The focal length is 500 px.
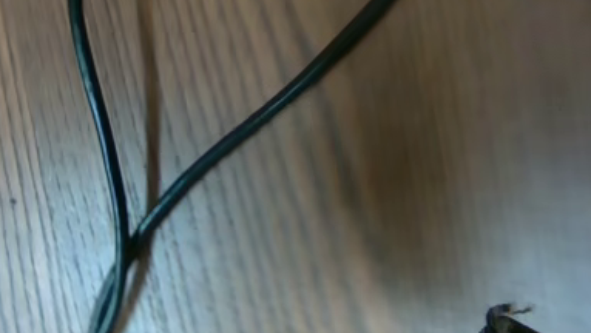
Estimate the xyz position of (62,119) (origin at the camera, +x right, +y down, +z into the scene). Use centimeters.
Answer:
(-8.8, -1.8, 18.1)

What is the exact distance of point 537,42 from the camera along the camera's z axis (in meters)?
0.157

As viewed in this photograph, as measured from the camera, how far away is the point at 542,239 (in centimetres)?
16.1

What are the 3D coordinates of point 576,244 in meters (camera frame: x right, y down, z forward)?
(0.083, 0.023, 0.160)

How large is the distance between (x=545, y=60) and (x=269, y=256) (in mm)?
105

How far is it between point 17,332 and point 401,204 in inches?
6.24

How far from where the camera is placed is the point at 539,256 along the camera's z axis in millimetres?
162

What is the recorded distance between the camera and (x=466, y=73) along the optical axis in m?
0.160

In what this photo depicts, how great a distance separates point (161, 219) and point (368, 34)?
0.095 m

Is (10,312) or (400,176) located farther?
(10,312)

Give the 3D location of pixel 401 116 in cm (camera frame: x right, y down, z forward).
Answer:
(3.3, -1.6, 16.4)

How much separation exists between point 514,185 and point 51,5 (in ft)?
0.563

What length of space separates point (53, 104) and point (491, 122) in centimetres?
15.3

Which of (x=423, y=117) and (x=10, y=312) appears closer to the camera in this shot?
(x=423, y=117)

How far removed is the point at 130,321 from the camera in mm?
184

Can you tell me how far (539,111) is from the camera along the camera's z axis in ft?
0.519

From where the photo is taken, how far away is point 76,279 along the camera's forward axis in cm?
18.6

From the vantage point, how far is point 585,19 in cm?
15.4

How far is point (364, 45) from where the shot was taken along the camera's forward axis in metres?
0.163

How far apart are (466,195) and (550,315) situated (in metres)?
0.044
